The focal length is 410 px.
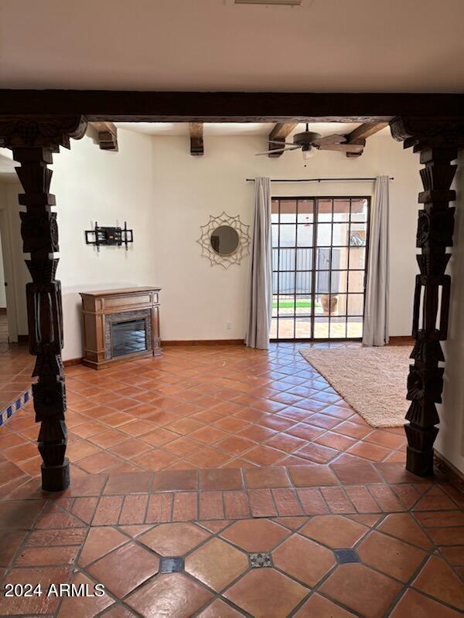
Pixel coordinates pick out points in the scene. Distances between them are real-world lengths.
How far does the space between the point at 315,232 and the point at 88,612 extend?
579 centimetres

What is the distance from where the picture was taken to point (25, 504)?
236cm

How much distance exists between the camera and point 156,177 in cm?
620

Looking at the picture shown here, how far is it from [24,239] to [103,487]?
1561mm

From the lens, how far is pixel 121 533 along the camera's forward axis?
2.11 metres

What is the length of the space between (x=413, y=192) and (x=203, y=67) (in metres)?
5.47

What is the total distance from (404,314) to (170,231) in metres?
4.01

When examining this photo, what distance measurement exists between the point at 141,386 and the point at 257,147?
4.02 metres

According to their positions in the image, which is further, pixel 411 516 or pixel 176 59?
pixel 411 516

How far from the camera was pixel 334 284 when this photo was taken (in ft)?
21.9

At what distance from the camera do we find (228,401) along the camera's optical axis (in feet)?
13.2

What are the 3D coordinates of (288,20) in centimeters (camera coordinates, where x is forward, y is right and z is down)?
(156, 22, -111)

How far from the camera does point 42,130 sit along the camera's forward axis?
86.0 inches

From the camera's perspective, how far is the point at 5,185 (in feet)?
20.0

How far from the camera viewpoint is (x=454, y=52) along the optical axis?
5.97ft

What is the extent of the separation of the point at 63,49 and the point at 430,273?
7.31ft

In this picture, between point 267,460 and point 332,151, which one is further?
point 332,151

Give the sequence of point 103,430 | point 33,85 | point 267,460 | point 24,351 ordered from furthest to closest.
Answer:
1. point 24,351
2. point 103,430
3. point 267,460
4. point 33,85

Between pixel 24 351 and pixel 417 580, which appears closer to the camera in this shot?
pixel 417 580

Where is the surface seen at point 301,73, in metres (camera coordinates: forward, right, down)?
(2.02, 0.35, -1.17)

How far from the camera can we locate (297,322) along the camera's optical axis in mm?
6789

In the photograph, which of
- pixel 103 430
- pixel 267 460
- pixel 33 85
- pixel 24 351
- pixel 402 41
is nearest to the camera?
pixel 402 41

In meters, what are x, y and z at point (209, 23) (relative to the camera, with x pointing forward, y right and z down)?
(1.57, -0.09, -1.10)
